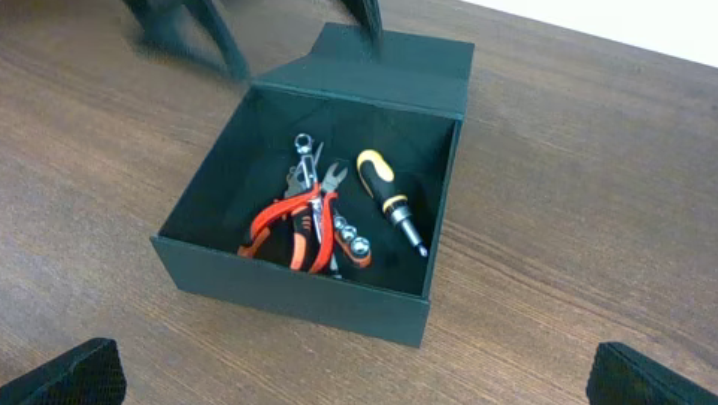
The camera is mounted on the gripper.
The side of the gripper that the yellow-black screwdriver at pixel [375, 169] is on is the right.
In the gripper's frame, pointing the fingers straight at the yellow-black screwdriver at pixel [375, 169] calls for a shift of 16 millimetres to the right and 101 millimetres down.
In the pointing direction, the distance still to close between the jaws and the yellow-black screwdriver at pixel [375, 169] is 347 millimetres.
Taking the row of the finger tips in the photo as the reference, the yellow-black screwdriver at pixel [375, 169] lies above it.
